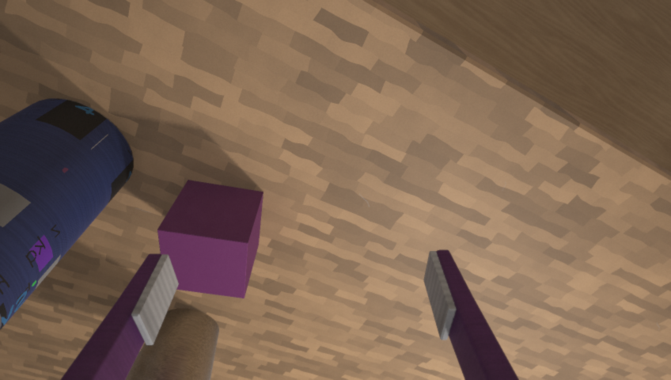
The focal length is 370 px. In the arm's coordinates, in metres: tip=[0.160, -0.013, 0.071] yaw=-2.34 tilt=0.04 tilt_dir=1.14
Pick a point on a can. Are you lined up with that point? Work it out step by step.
Can: at (52, 188)
Spot straight below the gripper: (318, 129)
Offset right in the picture ≈ -0.119 m
Offset up in the picture ≈ 0.001 m
Picture right, in the arm's axes = (cos(yaw), sin(yaw)) = (cos(-2.34), sin(-2.34)) = (-0.696, -0.718)
Picture up, in the arm's axes = (-sin(yaw), cos(yaw)) = (0.718, -0.696)
Move = offset right × picture right + offset up × picture up = -0.119 × (-0.696, -0.718) + 0.001 × (0.718, -0.696) = (0.084, 0.085) m
Goal = tip + move = (0.160, -0.013) + (0.084, 0.085) = (0.244, 0.072) m
Length of the move = √(0.084² + 0.085²) = 0.120 m
Lined up (within 0.02 m)? 0.120 ≥ 0.02, so no
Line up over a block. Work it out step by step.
Block: at (212, 237)
Spot straight below the gripper: (318, 129)
Offset right in the picture ≈ -0.058 m
Offset up in the picture ≈ -0.044 m
Picture right, in the arm's axes = (cos(yaw), sin(yaw)) = (cos(-2.34), sin(-2.34)) = (-0.696, -0.718)
Picture up, in the arm's axes = (-sin(yaw), cos(yaw)) = (0.718, -0.696)
Move = offset right × picture right + offset up × picture up = -0.058 × (-0.696, -0.718) + (-0.044) × (0.718, -0.696) = (0.009, 0.072) m
Goal = tip + move = (0.160, -0.013) + (0.009, 0.072) = (0.169, 0.059) m
Length of the move = √(0.009² + 0.072²) = 0.073 m
Lined up already (within 0.02 m)? 0.073 ≥ 0.02, so no
